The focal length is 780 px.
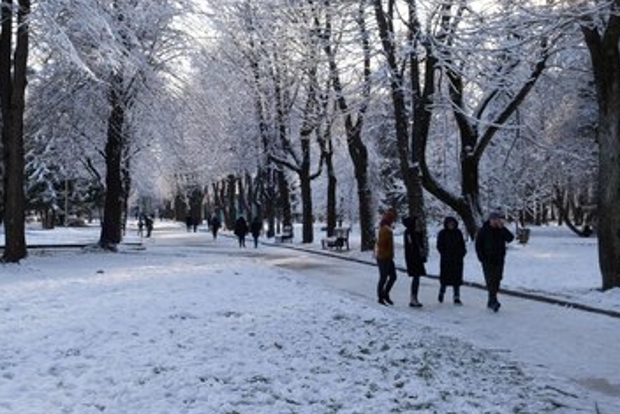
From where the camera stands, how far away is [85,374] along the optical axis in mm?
7155

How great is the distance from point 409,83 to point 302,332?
17282 millimetres

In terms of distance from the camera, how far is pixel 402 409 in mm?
6617

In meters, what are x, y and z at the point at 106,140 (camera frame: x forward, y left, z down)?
(29.50, 7.86, -2.58)

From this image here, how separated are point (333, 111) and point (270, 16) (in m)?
5.18

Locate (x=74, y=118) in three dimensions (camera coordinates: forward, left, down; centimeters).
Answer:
(2837, 878, -328)

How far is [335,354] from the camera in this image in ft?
28.8

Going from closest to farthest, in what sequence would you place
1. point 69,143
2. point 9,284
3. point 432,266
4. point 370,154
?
point 9,284, point 432,266, point 69,143, point 370,154

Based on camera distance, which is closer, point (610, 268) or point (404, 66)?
point (610, 268)

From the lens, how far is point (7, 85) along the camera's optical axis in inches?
832

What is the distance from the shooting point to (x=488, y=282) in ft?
47.6

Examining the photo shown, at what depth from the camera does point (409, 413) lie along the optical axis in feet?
21.4

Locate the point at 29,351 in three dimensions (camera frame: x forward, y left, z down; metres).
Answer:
(8.14, 2.98, 1.54)

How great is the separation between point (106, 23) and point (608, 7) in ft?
37.1

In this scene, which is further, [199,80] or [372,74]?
[199,80]

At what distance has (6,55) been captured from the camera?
20.9 m

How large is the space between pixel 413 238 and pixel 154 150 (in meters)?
22.5

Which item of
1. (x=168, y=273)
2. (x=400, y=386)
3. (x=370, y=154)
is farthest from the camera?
(x=370, y=154)

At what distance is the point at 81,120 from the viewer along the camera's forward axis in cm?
2850

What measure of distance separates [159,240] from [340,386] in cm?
3998

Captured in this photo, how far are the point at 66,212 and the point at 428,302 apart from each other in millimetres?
57911

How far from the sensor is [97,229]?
69830 mm

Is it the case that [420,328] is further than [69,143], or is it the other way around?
[69,143]
